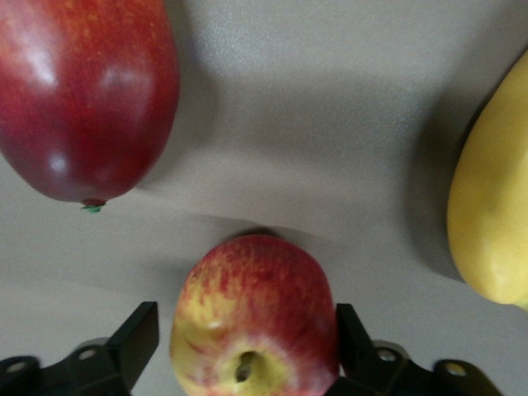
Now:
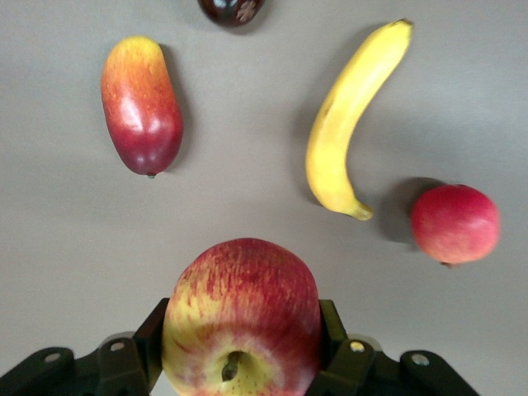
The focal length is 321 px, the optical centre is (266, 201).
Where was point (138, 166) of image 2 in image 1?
[53, 181]
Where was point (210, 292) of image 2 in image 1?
moved
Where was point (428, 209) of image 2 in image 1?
out of view
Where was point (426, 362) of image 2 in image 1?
on the gripper
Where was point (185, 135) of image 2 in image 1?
[185, 112]
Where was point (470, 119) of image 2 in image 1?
out of view
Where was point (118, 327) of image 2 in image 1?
out of view
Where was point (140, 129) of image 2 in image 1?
[51, 77]
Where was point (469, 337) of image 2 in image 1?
out of view
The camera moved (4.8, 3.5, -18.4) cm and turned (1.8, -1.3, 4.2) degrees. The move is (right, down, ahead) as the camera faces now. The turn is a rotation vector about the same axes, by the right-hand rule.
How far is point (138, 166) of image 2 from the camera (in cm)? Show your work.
Match in image 1: (53, 181)
Lens distortion: small
Corrected for the turn = (53, 181) rotated by (-1.8, 1.3, -4.2) degrees = (63, 206)
Shift in x = 63 - 138 = -75 px
Pixels from centre = 63 - 266 = -203 px
Depth = (focal length × move right - pixels from centre × move ahead) / shift = (321 × 4.8 - (-203) × (-18.4)) / (-75) = (1540.8 - 3735.2) / (-75) = -2194.4 / (-75) = 29.3 cm
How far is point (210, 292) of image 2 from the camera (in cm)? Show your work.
Match in image 1: it moved, so can't triangulate
Depth ≈ 11.8 cm
